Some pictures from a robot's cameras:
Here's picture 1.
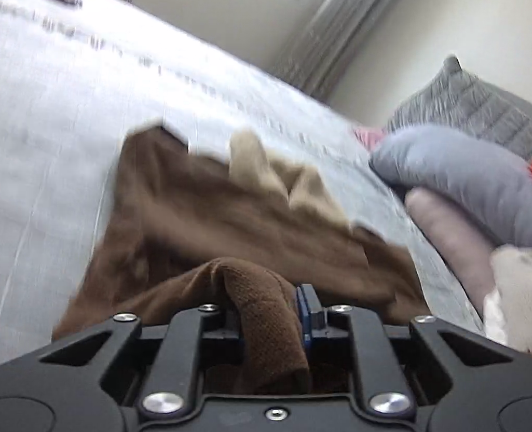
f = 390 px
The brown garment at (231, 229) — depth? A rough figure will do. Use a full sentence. In this image, the depth of the brown garment at (231, 229) is roughly 0.5m.
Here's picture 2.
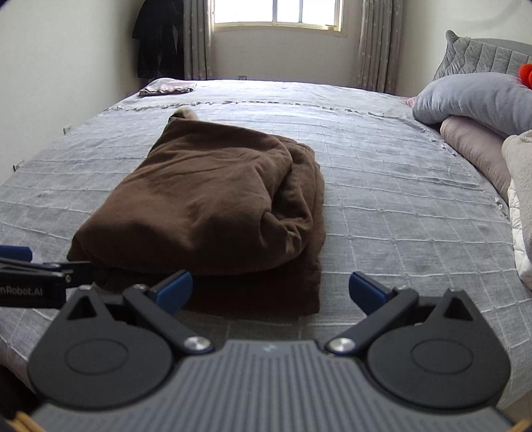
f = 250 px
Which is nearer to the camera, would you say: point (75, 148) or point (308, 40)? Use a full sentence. Between point (75, 148) and point (308, 40), the one that comes first in depth is point (75, 148).
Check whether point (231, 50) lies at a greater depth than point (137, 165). Yes.
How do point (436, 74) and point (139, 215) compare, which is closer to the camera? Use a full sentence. Of point (436, 74) and point (139, 215), the one in front from the camera's view is point (139, 215).
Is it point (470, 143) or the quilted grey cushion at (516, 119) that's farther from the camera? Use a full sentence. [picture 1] As for point (470, 143) and the quilted grey cushion at (516, 119), the farther away is the quilted grey cushion at (516, 119).
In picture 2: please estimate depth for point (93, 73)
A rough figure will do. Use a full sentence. Seen from the camera, point (93, 73) lies at a depth of 1.3m.
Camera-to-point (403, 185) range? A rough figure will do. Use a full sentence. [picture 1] The estimated depth of point (403, 185) from the camera is 1.3m.
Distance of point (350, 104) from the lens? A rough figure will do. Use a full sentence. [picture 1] The camera is separated from point (350, 104) by 2.6m.
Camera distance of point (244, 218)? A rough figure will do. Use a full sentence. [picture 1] Seen from the camera, point (244, 218) lies at a depth of 0.5m.
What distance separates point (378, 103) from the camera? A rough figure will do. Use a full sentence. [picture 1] Point (378, 103) is at a depth of 2.3m.
